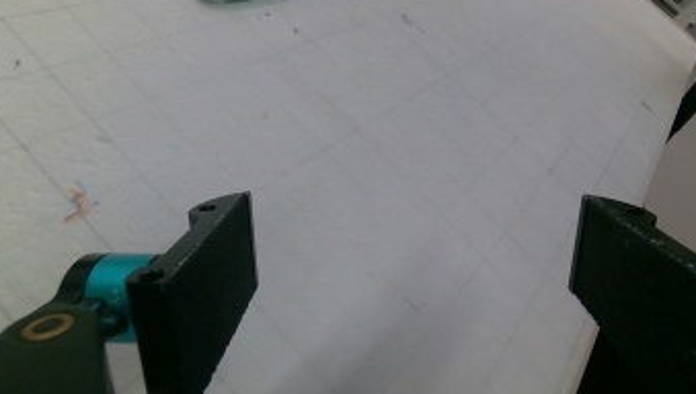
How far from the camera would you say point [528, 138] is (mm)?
Around 227 millimeters
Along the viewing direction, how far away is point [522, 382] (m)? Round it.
Around 0.14 meters
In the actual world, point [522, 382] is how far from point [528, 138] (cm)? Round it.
Around 13 centimeters
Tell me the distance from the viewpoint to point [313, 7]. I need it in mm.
Around 217 millimeters
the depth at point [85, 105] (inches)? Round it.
Around 6 inches
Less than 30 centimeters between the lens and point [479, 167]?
Yes
